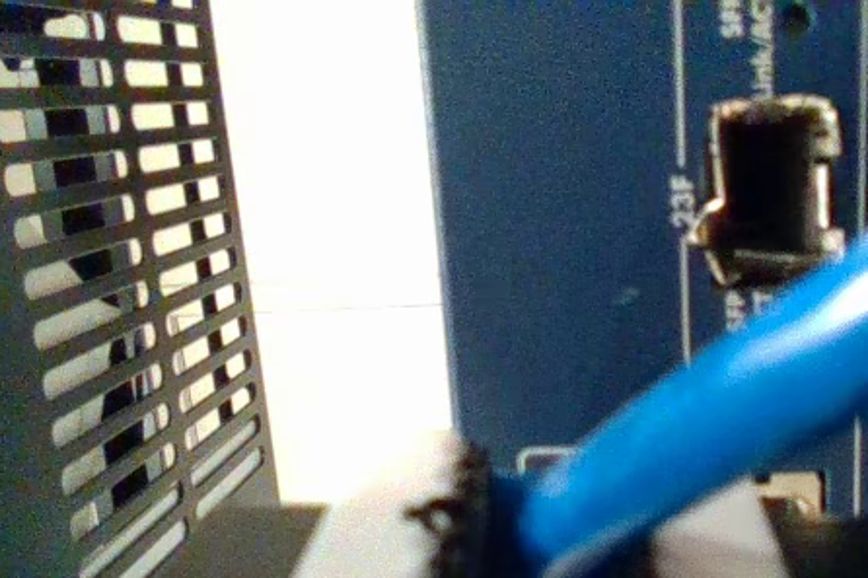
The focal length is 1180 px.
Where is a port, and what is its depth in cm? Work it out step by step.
Location: (765, 228)
Edges: (761, 98), (768, 285)
Size in pixels = √((768 - 761)² + (285 - 98)²) = 187 px
Physical size ≈ 1.7 cm
Depth = focal length × physical size / size in pixels = 1180 × 1.7 / 187 = 10.7 cm
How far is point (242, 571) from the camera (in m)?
0.083
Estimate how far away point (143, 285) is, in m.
0.422
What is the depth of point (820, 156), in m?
0.107
